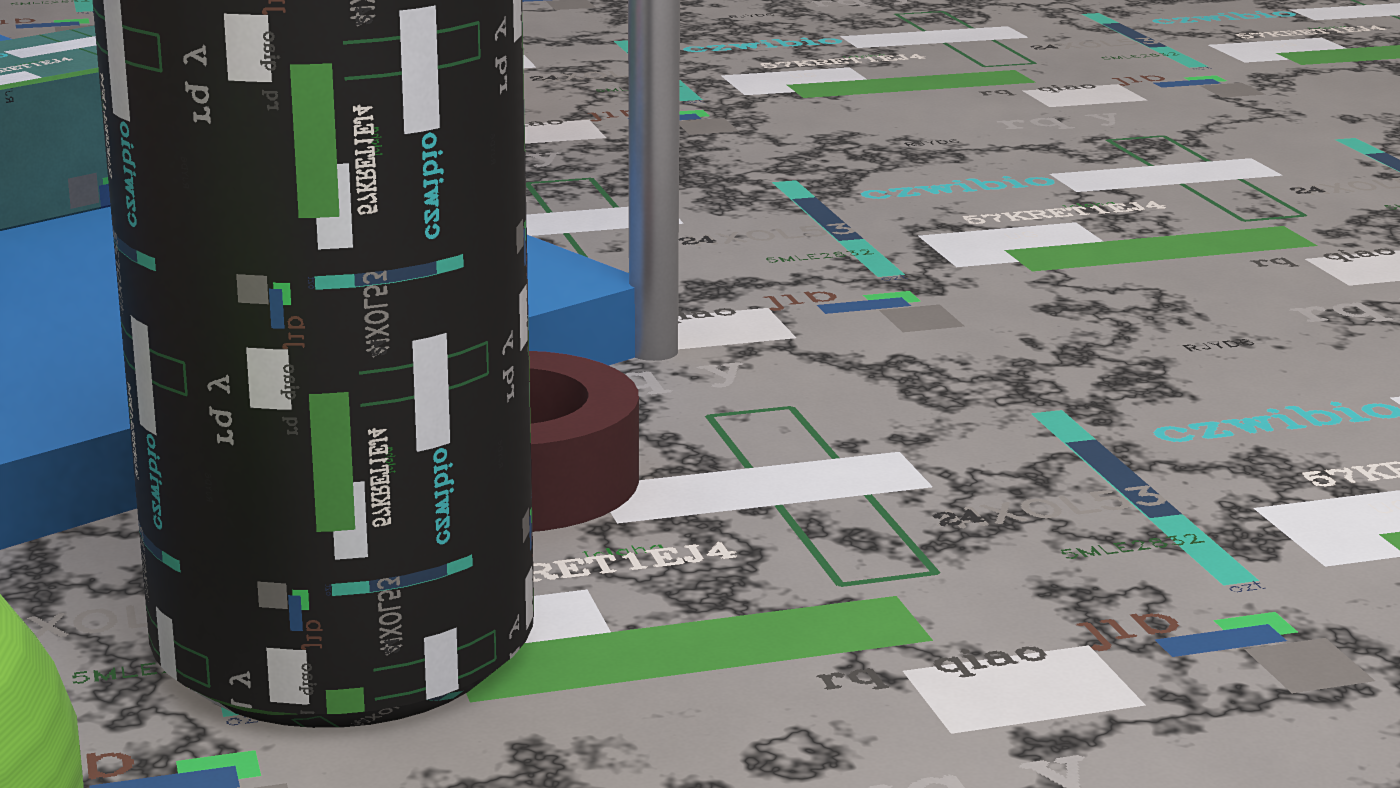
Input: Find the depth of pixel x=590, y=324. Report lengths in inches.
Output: Depth: 21.4 inches.
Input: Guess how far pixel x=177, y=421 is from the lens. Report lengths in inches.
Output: Around 14.7 inches.
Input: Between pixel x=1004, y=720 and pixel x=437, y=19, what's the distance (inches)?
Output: Estimated: 6.0 inches.
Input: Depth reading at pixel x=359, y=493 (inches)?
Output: Roughly 14.6 inches from the viewpoint.
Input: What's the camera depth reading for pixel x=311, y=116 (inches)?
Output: I'd say 13.7 inches.
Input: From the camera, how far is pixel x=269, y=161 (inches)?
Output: Somewhere near 13.8 inches.
